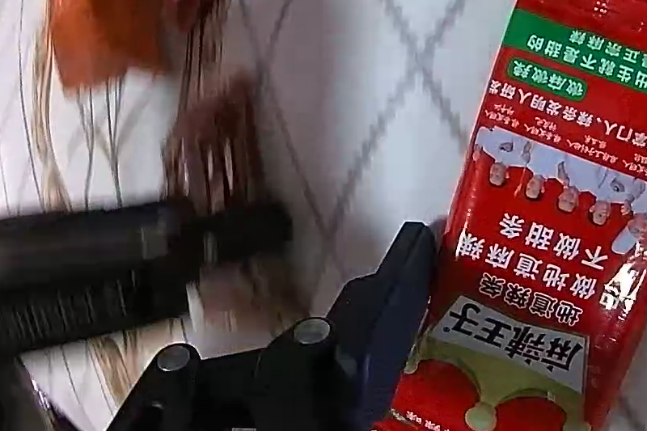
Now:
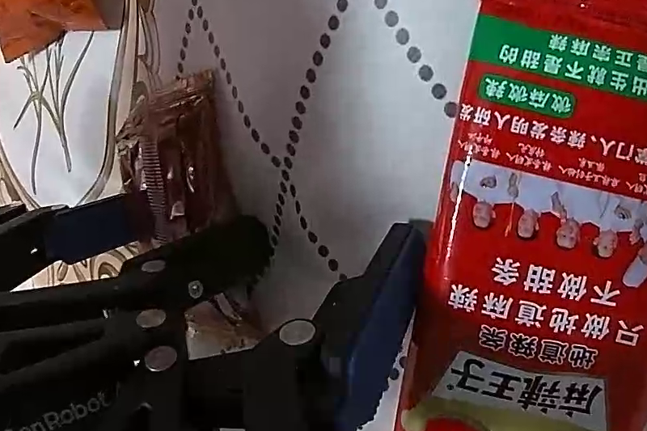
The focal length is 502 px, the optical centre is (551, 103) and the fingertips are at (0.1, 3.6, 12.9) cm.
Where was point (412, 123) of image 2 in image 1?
[425, 156]
